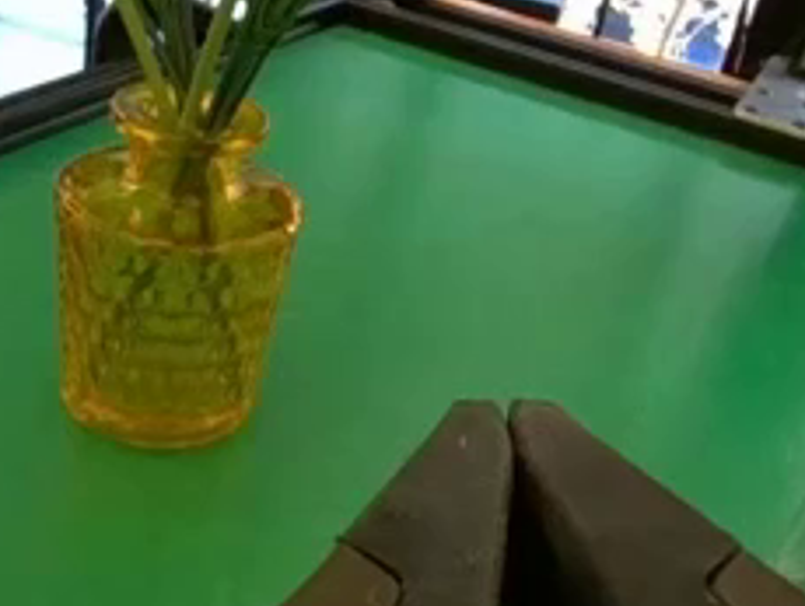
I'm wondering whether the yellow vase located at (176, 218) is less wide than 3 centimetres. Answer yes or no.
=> No
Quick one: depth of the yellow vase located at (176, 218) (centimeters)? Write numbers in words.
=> Thirty-two centimetres
